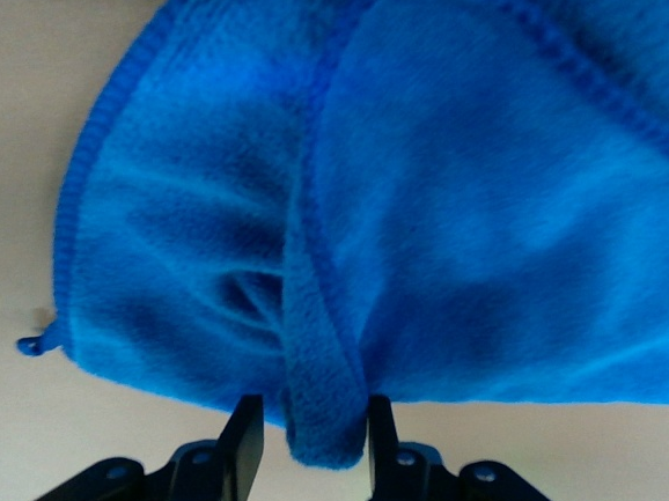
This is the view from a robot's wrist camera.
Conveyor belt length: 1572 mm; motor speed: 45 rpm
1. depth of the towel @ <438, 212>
about 10.9 centimeters
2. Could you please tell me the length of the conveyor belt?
1572 mm
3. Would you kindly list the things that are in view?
Blue cloth, black gripper fingers, light-coloured surface
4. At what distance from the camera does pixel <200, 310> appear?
about 14.7 centimeters
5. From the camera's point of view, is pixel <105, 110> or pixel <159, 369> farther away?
pixel <159, 369>
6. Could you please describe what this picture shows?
A black two-fingered gripper is positioned around a folded part of a blue, fuzzy cloth lying on a plain, light-coloured surface.
